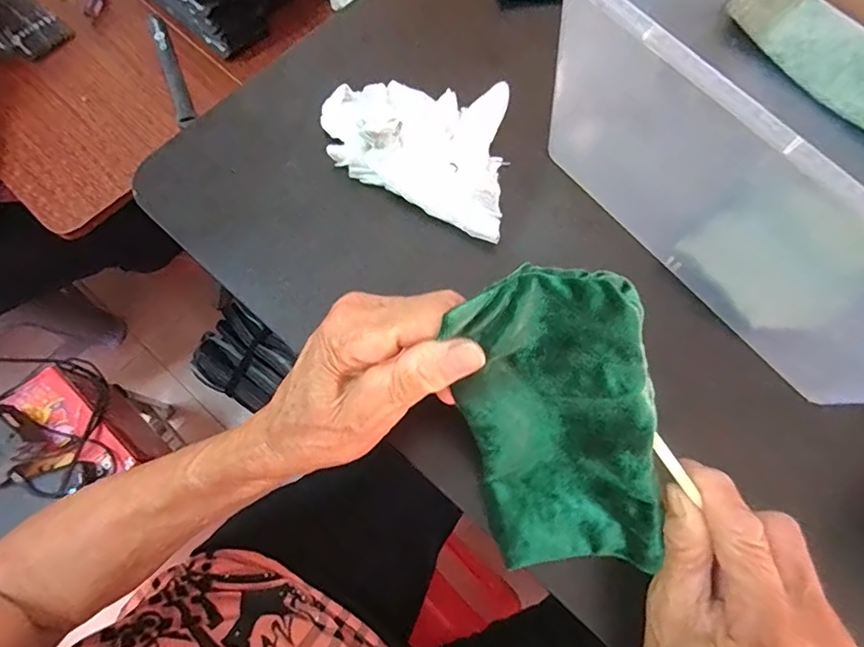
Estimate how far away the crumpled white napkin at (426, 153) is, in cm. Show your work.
Edges: (334, 163), (506, 163)
Physical span ≈ 11.7 cm
Span in pixels = 506 - 334 = 172 px
Focal length ≈ 510 px
Depth = focal length * physical span / span in pixels = 510 * 11.7 / 172 = 34.7 cm
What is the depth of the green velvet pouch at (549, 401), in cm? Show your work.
Edges: (531, 264), (570, 559)
Physical span ≈ 14.1 cm
Span in pixels = sqrt((570 - 531)^2 + (559 - 264)^2) = 298 px
Depth = focal length * physical span / span in pixels = 510 * 14.1 / 298 = 24.1 cm
